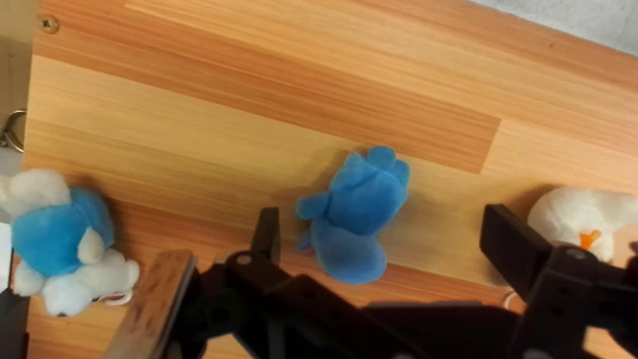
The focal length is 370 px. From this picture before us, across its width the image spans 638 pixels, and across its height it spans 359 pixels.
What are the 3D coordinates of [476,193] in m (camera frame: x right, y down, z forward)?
(0.086, 0.008, 0.204)

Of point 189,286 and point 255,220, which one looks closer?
point 189,286

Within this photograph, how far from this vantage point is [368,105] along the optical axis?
0.620 ft

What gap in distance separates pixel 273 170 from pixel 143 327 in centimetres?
11.8

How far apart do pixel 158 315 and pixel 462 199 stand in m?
0.165

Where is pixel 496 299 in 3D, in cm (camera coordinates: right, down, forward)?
(10.5, 7.1, 22.1)

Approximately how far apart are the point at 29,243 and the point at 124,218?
0.144 ft

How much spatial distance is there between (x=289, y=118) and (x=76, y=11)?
108mm

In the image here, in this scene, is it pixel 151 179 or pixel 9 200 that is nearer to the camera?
pixel 9 200

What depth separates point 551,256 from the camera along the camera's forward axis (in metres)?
0.117

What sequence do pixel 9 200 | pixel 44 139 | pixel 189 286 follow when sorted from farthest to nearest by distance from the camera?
pixel 44 139 → pixel 9 200 → pixel 189 286

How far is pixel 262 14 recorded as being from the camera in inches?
6.94

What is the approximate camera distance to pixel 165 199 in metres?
0.198

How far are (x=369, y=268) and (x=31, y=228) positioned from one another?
148mm

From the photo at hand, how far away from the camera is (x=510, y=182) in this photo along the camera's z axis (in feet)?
0.664

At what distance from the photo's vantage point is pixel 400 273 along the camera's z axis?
0.215 metres

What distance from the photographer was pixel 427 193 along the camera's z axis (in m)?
0.202

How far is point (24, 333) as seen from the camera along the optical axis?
0.692ft

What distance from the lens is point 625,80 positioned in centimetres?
19.0

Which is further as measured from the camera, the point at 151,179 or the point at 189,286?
the point at 151,179

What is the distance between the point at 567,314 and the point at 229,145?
0.510 feet

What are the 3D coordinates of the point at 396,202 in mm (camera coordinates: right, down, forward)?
(38, 11, 181)

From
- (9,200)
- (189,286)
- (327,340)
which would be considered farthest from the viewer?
(9,200)
